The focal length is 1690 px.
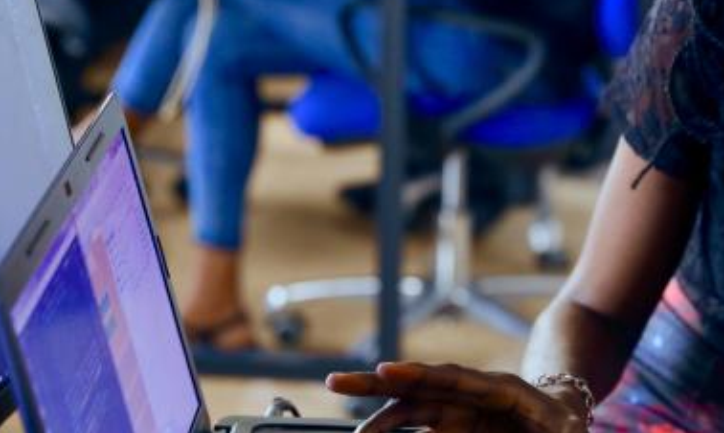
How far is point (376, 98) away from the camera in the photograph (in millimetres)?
2492

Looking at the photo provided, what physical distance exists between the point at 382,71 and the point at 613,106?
987 mm

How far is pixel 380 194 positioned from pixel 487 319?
43 centimetres

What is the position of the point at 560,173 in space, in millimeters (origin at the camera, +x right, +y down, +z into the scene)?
(390, -85, 3301)

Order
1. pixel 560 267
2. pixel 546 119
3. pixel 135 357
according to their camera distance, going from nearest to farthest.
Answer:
pixel 135 357 → pixel 546 119 → pixel 560 267

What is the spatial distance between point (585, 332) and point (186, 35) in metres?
1.35

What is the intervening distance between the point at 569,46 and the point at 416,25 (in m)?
0.24

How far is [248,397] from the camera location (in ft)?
8.49

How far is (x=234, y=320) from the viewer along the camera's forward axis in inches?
106

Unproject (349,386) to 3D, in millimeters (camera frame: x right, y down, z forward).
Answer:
(-8, 109, 1094)

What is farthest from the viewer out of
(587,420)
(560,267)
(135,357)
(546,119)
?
(560,267)

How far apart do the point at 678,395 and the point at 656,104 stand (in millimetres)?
255

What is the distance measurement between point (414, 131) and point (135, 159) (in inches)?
56.2

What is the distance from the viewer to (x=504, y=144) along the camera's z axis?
8.22ft

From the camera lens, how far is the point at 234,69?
104 inches

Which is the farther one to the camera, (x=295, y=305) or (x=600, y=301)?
(x=295, y=305)

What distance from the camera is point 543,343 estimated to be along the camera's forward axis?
138cm

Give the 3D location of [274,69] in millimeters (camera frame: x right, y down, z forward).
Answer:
(-136, -229, 2649)

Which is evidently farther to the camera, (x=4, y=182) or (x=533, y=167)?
(x=533, y=167)

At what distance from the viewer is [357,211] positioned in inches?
128

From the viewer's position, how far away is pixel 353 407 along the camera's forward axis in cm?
255

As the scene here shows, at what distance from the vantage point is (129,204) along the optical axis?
40.6 inches

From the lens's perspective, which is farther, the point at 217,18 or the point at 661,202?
the point at 217,18
